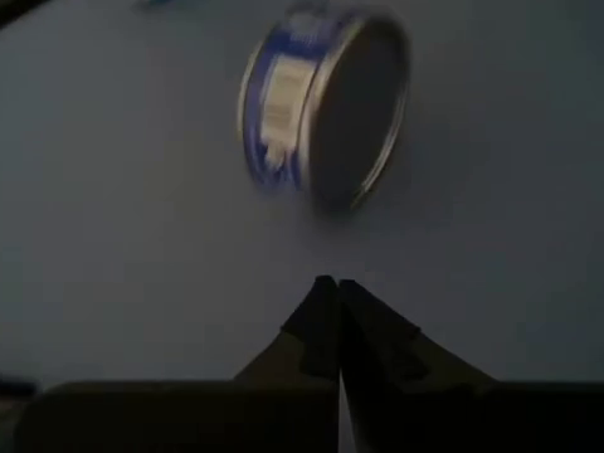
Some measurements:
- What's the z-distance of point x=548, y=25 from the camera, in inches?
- Estimated at 8.2in.
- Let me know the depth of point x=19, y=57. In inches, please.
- 16.2in.
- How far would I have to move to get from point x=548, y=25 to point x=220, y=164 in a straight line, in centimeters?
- About 19.4cm apart.
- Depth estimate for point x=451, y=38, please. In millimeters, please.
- That's 228mm.
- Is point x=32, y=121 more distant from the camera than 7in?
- Yes
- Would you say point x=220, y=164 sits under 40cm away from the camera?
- Yes
